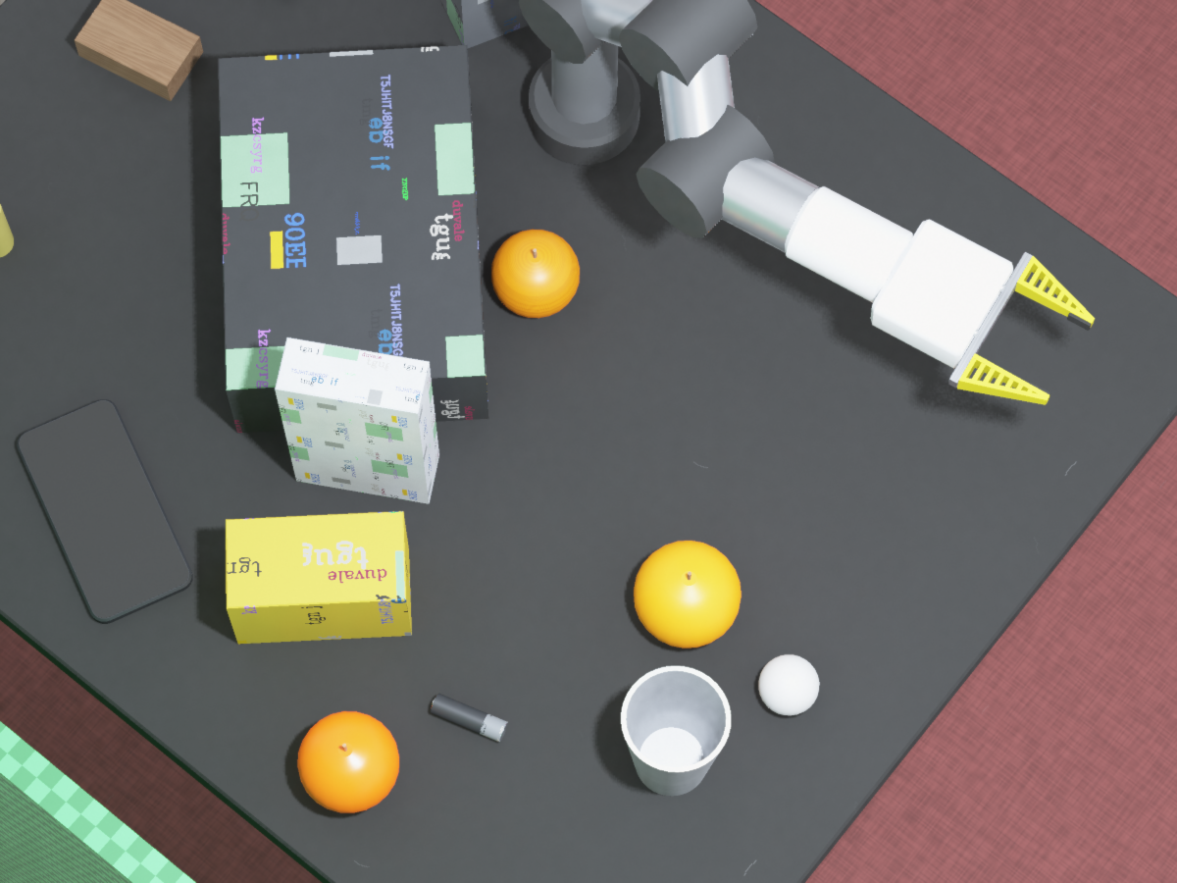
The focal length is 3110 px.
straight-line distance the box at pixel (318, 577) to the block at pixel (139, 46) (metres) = 0.44
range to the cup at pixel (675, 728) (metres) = 2.04
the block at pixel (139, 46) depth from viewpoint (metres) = 2.20
